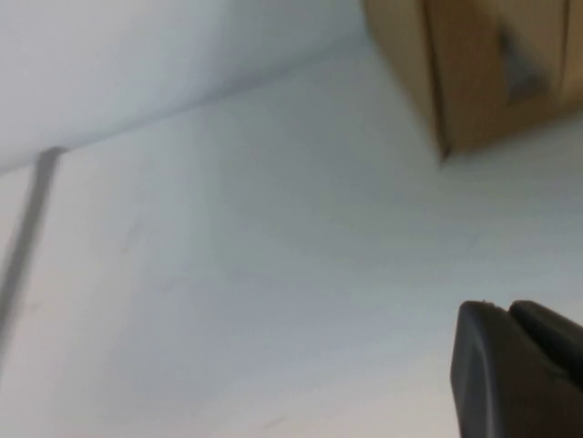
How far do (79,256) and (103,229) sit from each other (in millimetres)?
32

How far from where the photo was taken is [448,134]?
1.207 feet

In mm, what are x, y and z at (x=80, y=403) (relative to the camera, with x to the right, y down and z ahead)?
(-126, 109, 340)

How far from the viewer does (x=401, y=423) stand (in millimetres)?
266

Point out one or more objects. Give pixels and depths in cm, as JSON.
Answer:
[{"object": "pale wall", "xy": [138, 64], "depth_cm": 52.0}]

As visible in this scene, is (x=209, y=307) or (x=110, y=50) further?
(x=110, y=50)

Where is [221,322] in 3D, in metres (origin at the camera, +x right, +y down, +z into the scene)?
(-0.041, 0.062, 0.349)

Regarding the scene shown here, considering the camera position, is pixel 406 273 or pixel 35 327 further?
pixel 35 327

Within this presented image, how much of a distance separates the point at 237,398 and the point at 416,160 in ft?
0.676

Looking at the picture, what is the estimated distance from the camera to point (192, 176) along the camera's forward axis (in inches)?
19.20

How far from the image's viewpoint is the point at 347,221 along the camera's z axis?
1.232ft

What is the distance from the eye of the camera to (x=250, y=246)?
39.2 centimetres

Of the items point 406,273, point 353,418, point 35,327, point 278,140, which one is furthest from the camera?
point 278,140

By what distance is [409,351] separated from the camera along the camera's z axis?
0.292 metres

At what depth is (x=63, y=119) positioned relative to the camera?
551 mm

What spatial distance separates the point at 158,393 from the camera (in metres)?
0.326

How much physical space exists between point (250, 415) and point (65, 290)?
20.7 cm

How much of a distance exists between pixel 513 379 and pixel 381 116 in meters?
0.392
